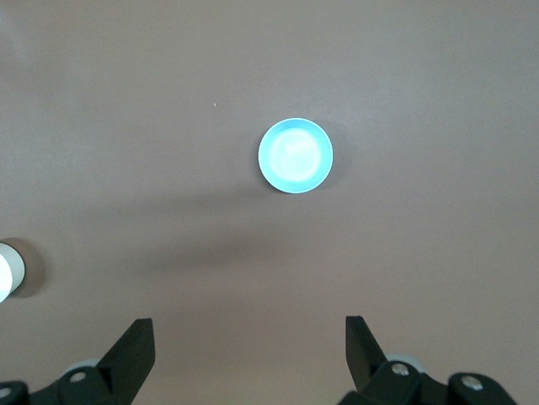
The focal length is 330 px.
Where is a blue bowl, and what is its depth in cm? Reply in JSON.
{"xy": [295, 155], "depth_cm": 56.5}
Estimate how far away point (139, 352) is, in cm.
13.3
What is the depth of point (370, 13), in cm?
52.7
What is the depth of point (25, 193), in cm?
59.3
